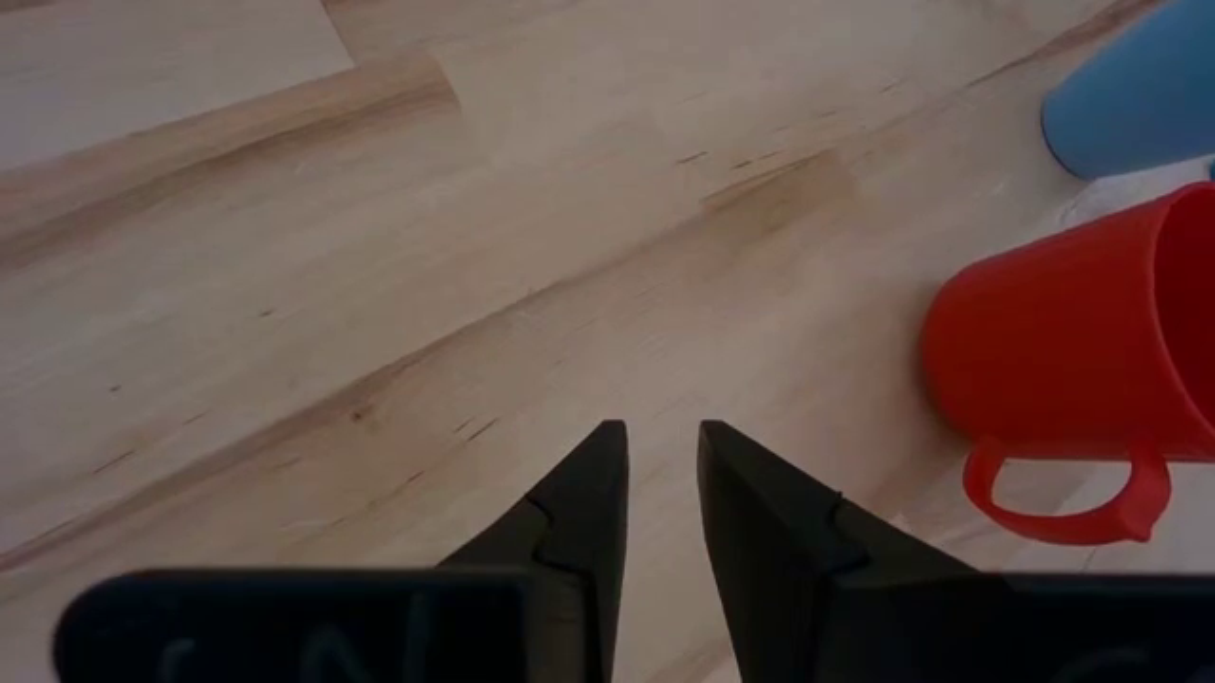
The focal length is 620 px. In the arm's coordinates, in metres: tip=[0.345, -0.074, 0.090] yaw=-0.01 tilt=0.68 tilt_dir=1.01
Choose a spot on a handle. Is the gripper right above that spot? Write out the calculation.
Handle: pixel (1121, 520)
Spot straight below the gripper: (527, 468)
Error right in the image ≈ 0.147 m
Error up in the image ≈ -0.017 m
Image right, in the arm's axes = (cos(yaw), sin(yaw)) = (cos(-0.01), sin(-0.01)) = (1.000, -0.010)
Image up, in the arm's axes = (-sin(yaw), cos(yaw)) = (0.010, 1.000)
Move = error right × image right + error up × image up = 0.147 × (1.000, -0.010) + (-0.017) × (0.010, 1.000) = (0.147, -0.018) m
Target = tip + move = (0.345, -0.074) + (0.147, -0.018) = (0.492, -0.092) m
Distance to move = √(0.147² + (-0.018)²) = 0.148 m
Lined up (within 0.02 m)? 0.148 ≥ 0.02, so no
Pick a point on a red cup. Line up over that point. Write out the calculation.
Red cup: pixel (1069, 340)
Spot straight below the gripper: (527, 468)
Error right in the image ≈ 0.150 m
Error up in the image ≈ 0.036 m
Image right, in the arm's axes = (cos(yaw), sin(yaw)) = (cos(-0.01), sin(-0.01)) = (1.000, -0.010)
Image up, in the arm's axes = (-sin(yaw), cos(yaw)) = (0.010, 1.000)
Move = error right × image right + error up × image up = 0.150 × (1.000, -0.010) + 0.036 × (0.010, 1.000) = (0.150, 0.034) m
Target = tip + move = (0.345, -0.074) + (0.150, 0.034) = (0.495, -0.040) m
Distance to move = √(0.150² + 0.034²) = 0.154 m
Lined up before moving (within 0.02 m)? 0.154 ≥ 0.02, so no
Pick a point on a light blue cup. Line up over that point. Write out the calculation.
Light blue cup: pixel (1128, 112)
Spot straight below the gripper: (527, 468)
Error right in the image ≈ 0.256 m
Error up in the image ≈ 0.156 m
Image right, in the arm's axes = (cos(yaw), sin(yaw)) = (cos(-0.01), sin(-0.01)) = (1.000, -0.010)
Image up, in the arm's axes = (-sin(yaw), cos(yaw)) = (0.010, 1.000)
Move = error right × image right + error up × image up = 0.256 × (1.000, -0.010) + 0.156 × (0.010, 1.000) = (0.258, 0.153) m
Target = tip + move = (0.345, -0.074) + (0.258, 0.153) = (0.603, 0.079) m
Distance to move = √(0.258² + 0.153²) = 0.300 m
Lined up before moving (within 0.02 m)? 0.300 ≥ 0.02, so no
